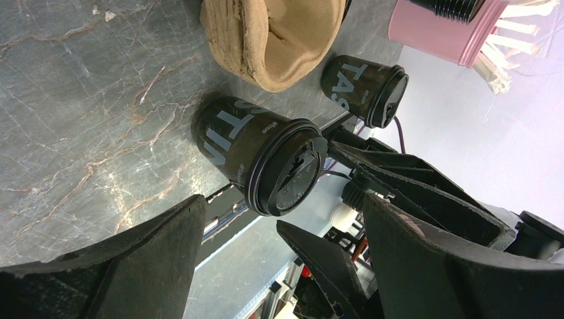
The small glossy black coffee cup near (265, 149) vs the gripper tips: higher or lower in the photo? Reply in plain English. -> The small glossy black coffee cup near (265, 149) is higher in the photo.
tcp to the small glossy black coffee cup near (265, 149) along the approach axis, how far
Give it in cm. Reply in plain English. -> Roughly 6.2 centimetres.
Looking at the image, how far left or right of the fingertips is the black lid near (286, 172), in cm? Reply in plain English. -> 0.3 centimetres right, approximately.
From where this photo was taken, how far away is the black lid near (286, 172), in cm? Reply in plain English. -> Depth: 22.2 centimetres.
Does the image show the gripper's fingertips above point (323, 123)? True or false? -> False.
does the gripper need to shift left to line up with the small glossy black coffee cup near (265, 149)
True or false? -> True.
